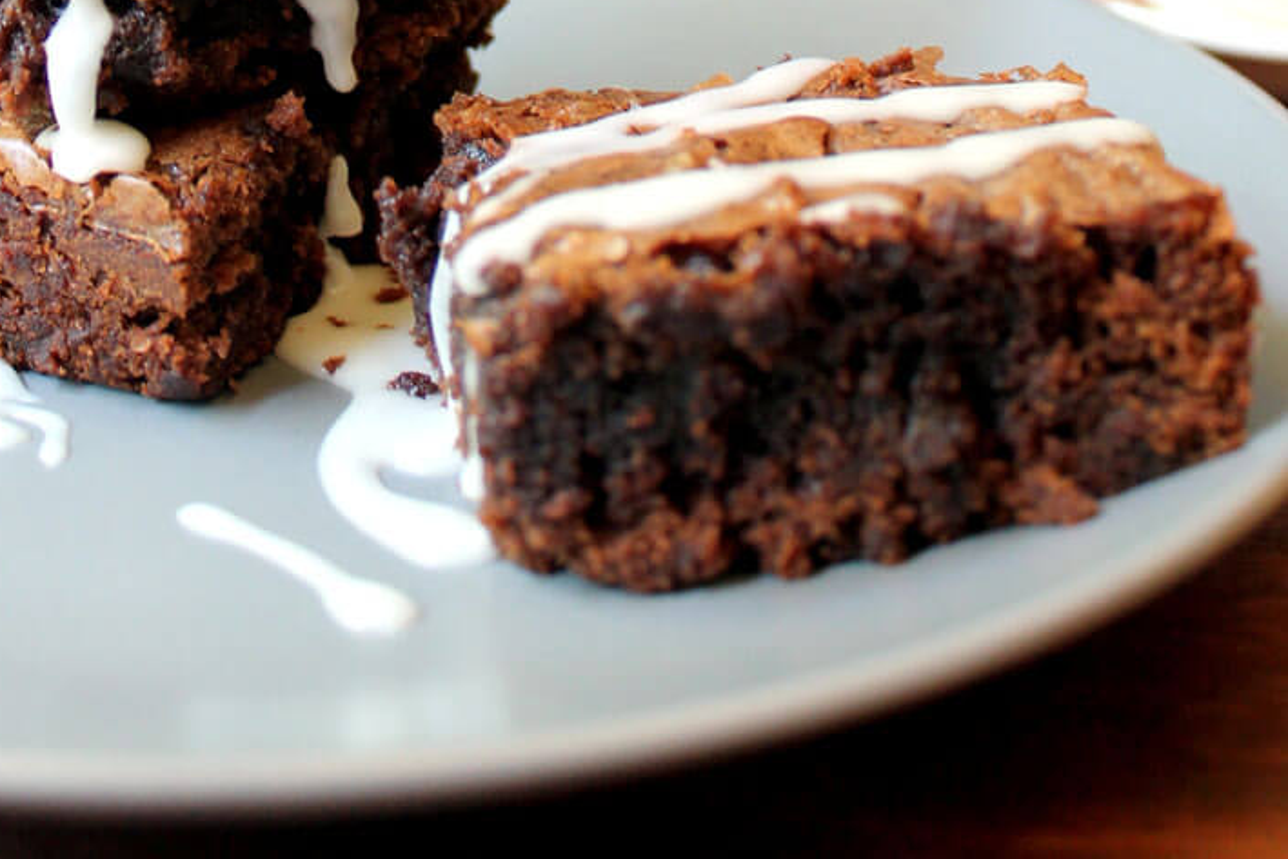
The length of the brownie near [816, 313] is about 6.2 centimetres.
